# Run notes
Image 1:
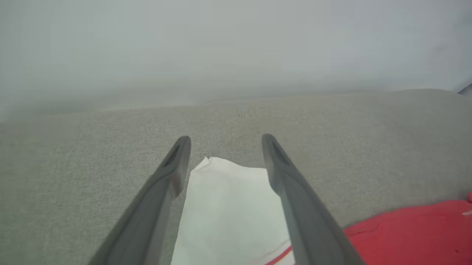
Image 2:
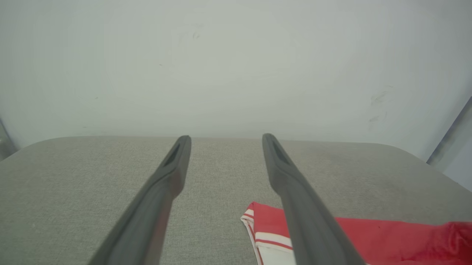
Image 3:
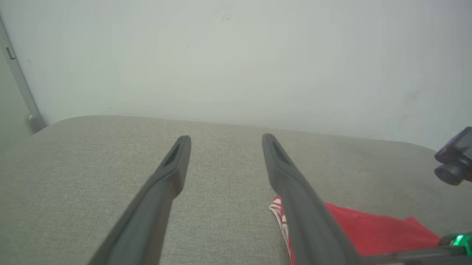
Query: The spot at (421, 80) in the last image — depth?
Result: 640 millimetres
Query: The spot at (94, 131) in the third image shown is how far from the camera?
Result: 398 millimetres
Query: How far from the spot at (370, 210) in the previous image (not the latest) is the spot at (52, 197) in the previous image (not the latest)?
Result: 542 millimetres
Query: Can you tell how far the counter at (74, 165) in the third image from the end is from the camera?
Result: 214 millimetres
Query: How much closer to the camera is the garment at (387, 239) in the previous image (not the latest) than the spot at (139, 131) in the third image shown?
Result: 154 millimetres
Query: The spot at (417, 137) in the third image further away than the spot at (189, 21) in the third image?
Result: yes
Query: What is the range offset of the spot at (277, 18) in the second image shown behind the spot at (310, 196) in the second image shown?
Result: 493 millimetres
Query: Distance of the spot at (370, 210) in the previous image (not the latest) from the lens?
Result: 315 millimetres
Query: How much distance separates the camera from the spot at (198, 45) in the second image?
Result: 560 millimetres
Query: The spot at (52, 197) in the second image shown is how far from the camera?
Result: 278 millimetres
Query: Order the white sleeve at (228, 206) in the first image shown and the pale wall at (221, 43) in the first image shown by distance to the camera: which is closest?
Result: the white sleeve
